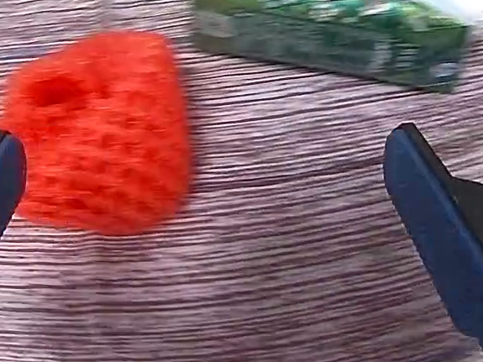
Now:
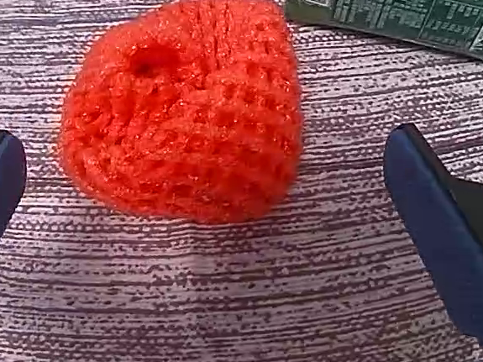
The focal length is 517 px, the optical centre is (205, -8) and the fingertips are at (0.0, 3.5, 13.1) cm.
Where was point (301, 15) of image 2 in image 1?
[209, 45]
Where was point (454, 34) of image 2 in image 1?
[351, 57]
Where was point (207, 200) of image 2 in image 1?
[99, 212]
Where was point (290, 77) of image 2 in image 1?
[173, 104]
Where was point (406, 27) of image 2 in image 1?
[302, 53]
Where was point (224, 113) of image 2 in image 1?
[109, 137]
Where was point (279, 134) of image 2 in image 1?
[160, 156]
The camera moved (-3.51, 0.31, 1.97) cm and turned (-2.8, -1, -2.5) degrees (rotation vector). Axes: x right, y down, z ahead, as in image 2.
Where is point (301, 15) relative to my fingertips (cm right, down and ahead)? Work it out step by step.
Same point in image 1: (209, 45)
Lens distortion: small
Corrected for the turn = (209, 45) rotated by (2.8, 1, 2.5) degrees = (216, 20)
Shift in x = 216 - 301 = -85 px
Pixels from centre = 216 - 205 = 11 px
Depth = (focal length * move right - pixels from centre * move ahead) / shift = (517 * (-3.51) - 11 * 1.97) / (-85) = (-1814.67 - 21.67) / (-85) = -1836.34 / (-85) = 21.6 cm
Right of the camera = (x - centre x) * depth / focal length = (301 - 205) * 21.6 / 517 = 4.0 cm
Down from the camera = (y - centre y) * depth / focal length = (15 - (-8)) * 21.6 / 517 = 1.0 cm
Offset = (right, down, depth) - fingertips = (4.0, 1.0, 21.6) - (0.0, 3.5, 13.1) = (4.0, -2.5, 8.5) cm
Would closing now pinch that exact spot? no
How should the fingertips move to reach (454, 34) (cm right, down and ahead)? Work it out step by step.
Same point in image 1: (351, 57)
Lens distortion: too large to triangulate
Depth by eye: about 18.5 cm
Right of the camera: about 9.7 cm
Down from the camera: about 1.6 cm
Offset = (right, down, depth) - fingertips = (9.7, 1.6, 18.5) - (0.0, 3.5, 13.1) = (9.7, -1.9, 5.4) cm
Would closing now pinch that exact spot? no
